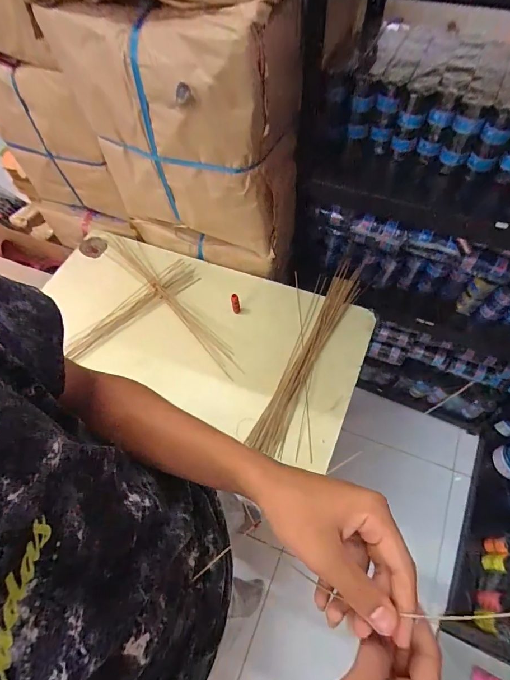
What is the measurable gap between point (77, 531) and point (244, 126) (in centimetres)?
58.4

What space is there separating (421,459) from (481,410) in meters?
0.297

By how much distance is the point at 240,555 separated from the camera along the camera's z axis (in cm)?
121.4

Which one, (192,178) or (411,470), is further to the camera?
(411,470)

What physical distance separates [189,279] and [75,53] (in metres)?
0.448

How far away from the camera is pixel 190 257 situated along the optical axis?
3.055 feet

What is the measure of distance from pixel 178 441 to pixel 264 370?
1.426ft

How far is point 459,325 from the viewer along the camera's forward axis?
1.043 m

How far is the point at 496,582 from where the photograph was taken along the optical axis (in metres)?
1.017

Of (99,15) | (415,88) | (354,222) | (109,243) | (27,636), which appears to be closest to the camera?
(27,636)

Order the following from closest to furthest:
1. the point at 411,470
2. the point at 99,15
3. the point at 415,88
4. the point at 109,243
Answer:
the point at 99,15
the point at 415,88
the point at 109,243
the point at 411,470

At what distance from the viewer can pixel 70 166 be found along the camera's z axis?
0.934 metres

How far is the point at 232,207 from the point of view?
2.384 ft

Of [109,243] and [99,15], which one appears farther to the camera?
[109,243]

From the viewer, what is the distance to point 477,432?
4.280ft

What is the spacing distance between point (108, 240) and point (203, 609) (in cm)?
91.3

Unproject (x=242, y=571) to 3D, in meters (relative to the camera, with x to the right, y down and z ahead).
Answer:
(-0.044, 0.802, 1.162)

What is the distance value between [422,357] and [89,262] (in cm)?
105.0

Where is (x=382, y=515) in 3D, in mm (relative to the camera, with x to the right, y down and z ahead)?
(94, 131, 254)

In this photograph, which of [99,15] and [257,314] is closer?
[99,15]

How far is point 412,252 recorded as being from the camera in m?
0.924

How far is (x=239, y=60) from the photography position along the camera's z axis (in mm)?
487

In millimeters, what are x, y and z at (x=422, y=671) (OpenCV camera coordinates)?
(122, 242, 241)
